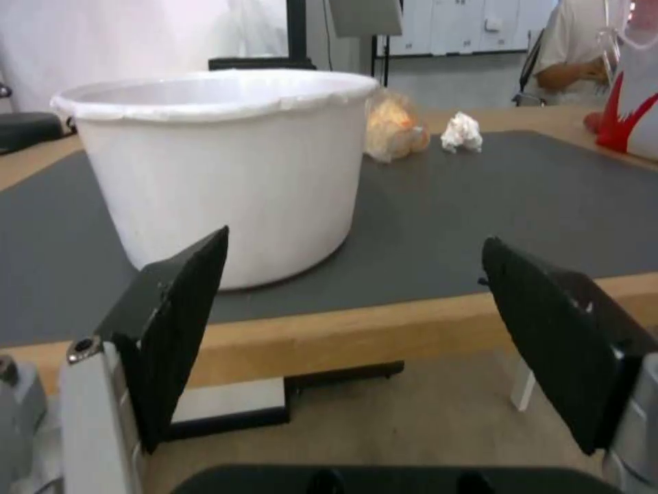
Prompt: Tell me the distance from the viewpoint to the bowl at (225, 171). Tell me briefly.
Response: The distance between the lens and the bowl at (225, 171) is 18.3 centimetres.

Prompt: Tell me the distance from the viewpoint to pixel (199, 140). Tell me briefly.
Response: The distance between the lens and pixel (199, 140) is 17.2 centimetres.

Prompt: Tell me the distance from the viewpoint to pixel (642, 269). Tell me briefly.
Response: The distance between the lens and pixel (642, 269) is 24.7 centimetres.

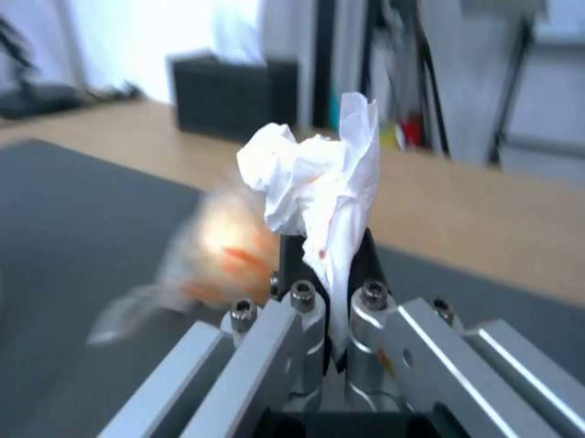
Prompt: Tell me the distance from the viewpoint to pixel (295, 89). Tell me briefly.
Response: The distance between the lens and pixel (295, 89) is 53.3 centimetres.

Prompt: Tell me the distance from the viewpoint to the small white tissue wad at (317, 183). Tell me briefly.
Response: The distance between the lens and the small white tissue wad at (317, 183) is 12.0 centimetres.

Prompt: Tell me the distance from the viewpoint to pixel (393, 193). Tell me briefly.
Response: The distance between the lens and pixel (393, 193) is 39.0 centimetres.

